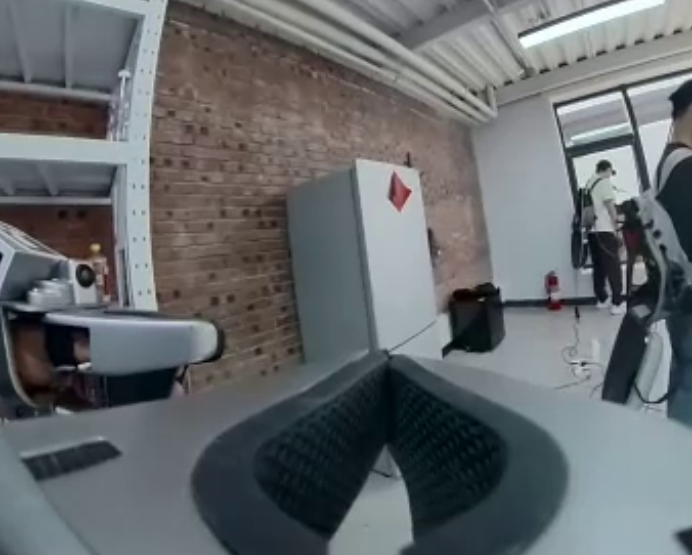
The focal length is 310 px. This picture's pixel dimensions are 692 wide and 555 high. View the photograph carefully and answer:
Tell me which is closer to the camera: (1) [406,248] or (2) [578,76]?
(1) [406,248]

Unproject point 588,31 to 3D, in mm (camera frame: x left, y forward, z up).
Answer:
(-2259, 1733, 2215)

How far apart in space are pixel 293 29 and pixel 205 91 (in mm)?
621

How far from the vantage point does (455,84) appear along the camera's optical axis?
89.47 inches

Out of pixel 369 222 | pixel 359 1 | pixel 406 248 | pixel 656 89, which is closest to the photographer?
pixel 369 222

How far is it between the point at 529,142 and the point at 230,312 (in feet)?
11.72

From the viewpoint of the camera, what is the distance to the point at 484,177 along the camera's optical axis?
3485mm

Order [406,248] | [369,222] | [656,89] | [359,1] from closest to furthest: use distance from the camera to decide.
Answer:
[369,222]
[406,248]
[359,1]
[656,89]

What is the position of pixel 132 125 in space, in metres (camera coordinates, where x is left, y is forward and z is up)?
(0.509, 0.600, 0.316)

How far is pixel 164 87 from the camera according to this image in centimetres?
116.5

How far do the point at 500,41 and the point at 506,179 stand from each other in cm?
168.2

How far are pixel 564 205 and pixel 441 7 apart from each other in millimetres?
2564

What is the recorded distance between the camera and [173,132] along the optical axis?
48.30 inches

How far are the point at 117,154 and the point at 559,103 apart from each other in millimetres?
4165

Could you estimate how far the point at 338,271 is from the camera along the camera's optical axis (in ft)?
4.53

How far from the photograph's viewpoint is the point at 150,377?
202 mm

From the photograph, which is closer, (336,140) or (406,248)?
(406,248)

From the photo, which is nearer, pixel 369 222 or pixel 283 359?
pixel 369 222

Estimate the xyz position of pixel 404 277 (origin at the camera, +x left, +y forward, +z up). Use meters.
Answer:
(-0.264, 1.410, -0.004)

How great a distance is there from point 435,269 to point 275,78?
2.00 metres

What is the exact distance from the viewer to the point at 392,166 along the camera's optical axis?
4.436 ft

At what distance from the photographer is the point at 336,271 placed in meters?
1.39

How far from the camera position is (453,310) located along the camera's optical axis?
2.75 metres
